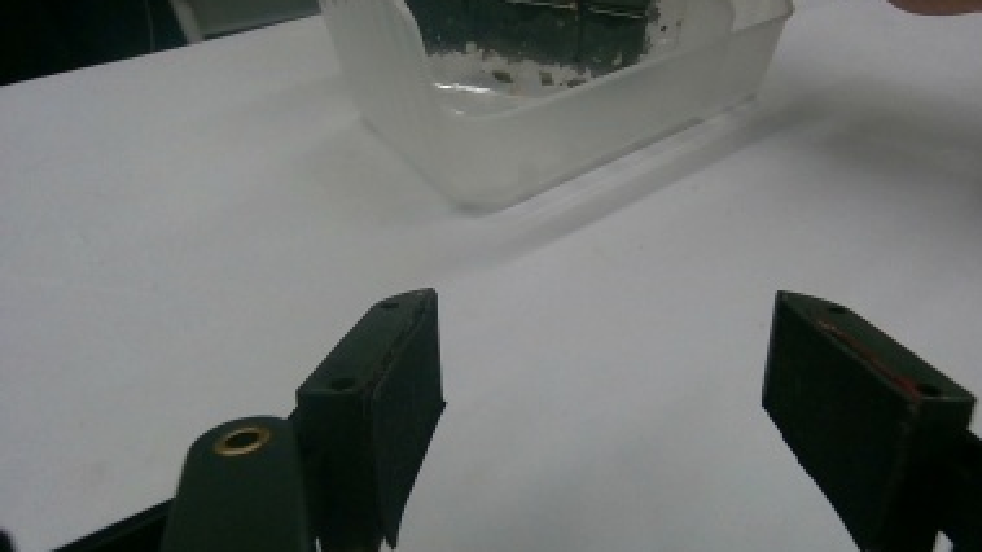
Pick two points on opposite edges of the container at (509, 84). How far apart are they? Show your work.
True size ≈ 22.4 cm
Edges: (353, 97), (750, 97)
Size in pixels = 750 - 353 = 397 px
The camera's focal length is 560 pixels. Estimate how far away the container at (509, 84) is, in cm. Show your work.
Depth = focal length · true size / size in pixels = 560 · 22.4 / 397 = 31.6 cm
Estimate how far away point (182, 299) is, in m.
0.219
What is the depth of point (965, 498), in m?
0.067
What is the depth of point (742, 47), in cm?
29.7
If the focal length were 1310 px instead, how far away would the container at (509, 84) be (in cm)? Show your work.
Depth = focal length · true size / size in pixels = 1310 · 22.4 / 397 = 73.9 cm
